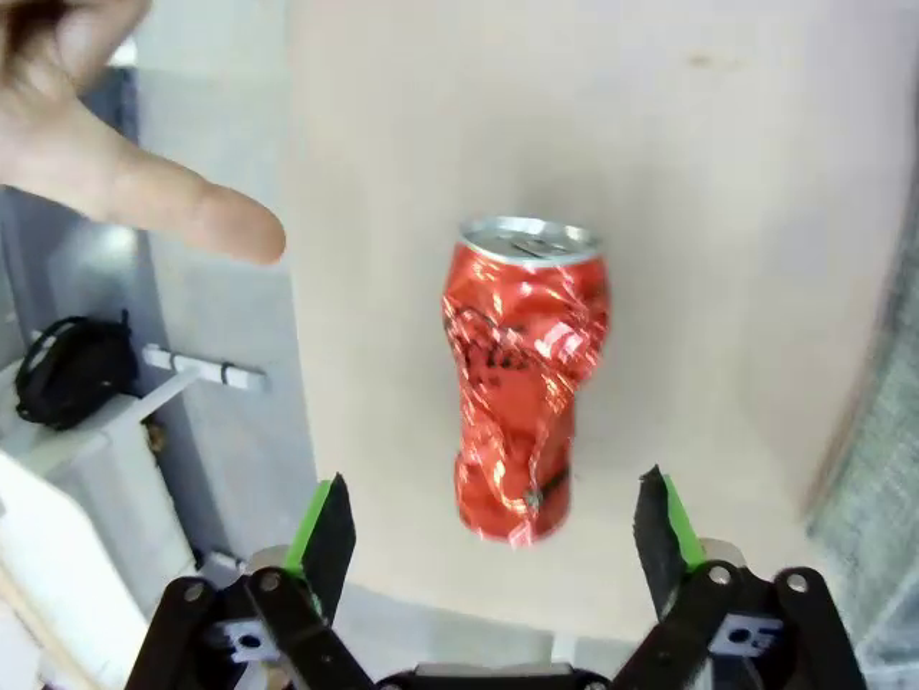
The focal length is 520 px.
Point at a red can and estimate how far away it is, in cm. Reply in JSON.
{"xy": [527, 385], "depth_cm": 17.4}
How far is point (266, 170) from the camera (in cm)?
120.3
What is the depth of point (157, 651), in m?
0.074
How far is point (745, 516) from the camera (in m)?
0.227
